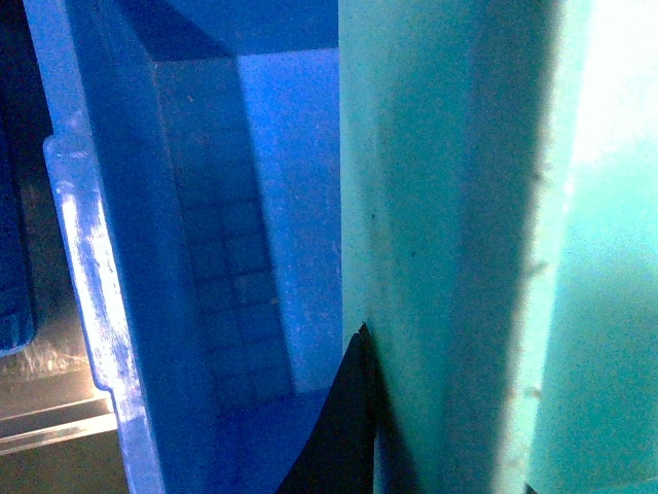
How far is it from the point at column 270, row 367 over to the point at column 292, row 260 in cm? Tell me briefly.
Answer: Looks like 9.5 cm.
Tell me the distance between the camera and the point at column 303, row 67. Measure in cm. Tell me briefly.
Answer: That's 35.6 cm.
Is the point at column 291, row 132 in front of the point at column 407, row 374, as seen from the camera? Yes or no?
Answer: no
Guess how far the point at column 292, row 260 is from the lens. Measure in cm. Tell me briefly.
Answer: Its depth is about 36.0 cm.
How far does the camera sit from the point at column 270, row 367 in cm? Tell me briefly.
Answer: 36.2 cm or so.
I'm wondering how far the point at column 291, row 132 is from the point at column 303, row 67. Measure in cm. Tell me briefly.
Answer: roughly 5.7 cm
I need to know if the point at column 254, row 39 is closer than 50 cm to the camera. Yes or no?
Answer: yes
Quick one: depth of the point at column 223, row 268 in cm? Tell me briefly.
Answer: Close to 34.7 cm.
